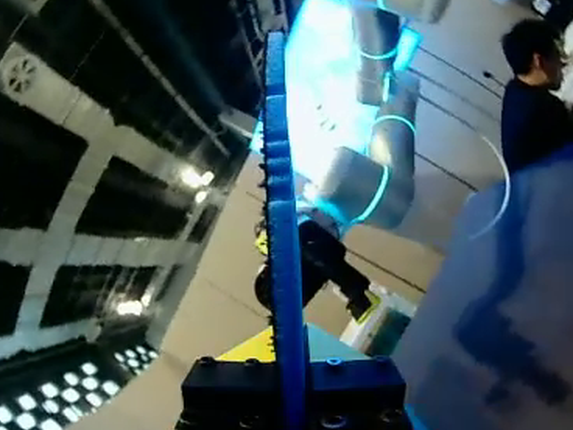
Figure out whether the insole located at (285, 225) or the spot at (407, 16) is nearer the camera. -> insole located at (285, 225)
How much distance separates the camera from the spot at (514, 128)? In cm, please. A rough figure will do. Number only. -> 91
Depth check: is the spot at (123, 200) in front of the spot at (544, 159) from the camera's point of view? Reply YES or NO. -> NO
